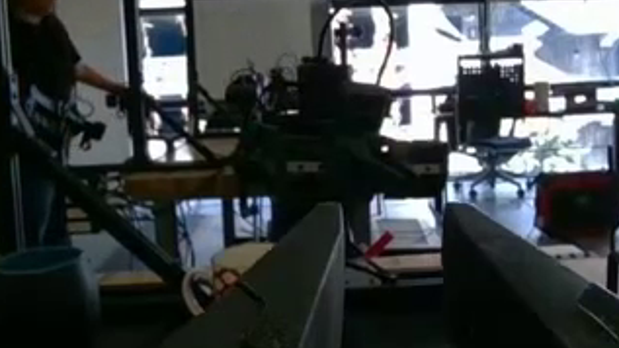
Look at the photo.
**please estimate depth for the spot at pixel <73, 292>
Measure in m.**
I'd estimate 0.68m.

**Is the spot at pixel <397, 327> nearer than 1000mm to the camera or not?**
yes

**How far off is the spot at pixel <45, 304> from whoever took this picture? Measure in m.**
Its depth is about 0.68m.

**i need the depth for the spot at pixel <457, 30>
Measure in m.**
Estimated at 3.72m.

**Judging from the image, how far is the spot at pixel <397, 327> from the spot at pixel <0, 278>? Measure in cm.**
Roughly 41cm in a straight line.

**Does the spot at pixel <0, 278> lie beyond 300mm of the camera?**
yes

